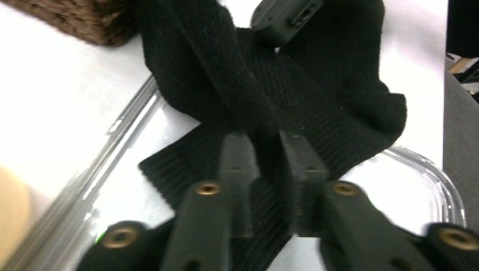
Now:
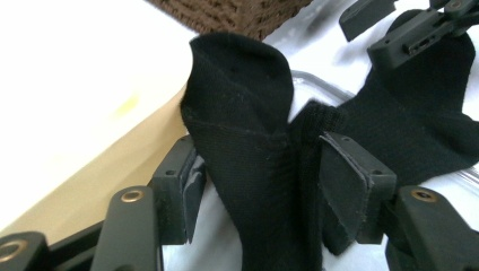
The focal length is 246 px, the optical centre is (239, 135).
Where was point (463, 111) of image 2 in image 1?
[380, 78]
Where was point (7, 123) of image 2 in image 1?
out of view
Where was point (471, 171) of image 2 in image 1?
[393, 147]
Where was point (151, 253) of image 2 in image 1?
on the gripper
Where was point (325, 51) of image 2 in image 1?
hidden
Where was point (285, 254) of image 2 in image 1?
out of view
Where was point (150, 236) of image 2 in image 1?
on the gripper
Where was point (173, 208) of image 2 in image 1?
on the gripper
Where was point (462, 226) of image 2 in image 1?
on the gripper
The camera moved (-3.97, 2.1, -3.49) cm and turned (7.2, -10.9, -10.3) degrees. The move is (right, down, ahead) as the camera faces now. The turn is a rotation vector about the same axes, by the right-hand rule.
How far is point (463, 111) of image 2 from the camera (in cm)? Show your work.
Same point in image 1: (380, 78)
Lens distortion: small
Corrected for the turn = (380, 78) rotated by (-7.2, 10.9, 10.3) degrees = (454, 138)
Shift in y = 138 - 111 = 27 px
Pixels from centre = 138 - 135 = 3 px
Depth = (focal length · move down - pixels from centre · move ahead) / shift = (246 · 2.1 - 3 · (-3.49)) / 27 = (516.6 - (-10.47)) / 27 = 527.07 / 27 = 19.5 cm
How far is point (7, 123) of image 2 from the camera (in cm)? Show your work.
Same point in image 1: out of view, so can't triangulate
Estimated depth ≈ 14.6 cm
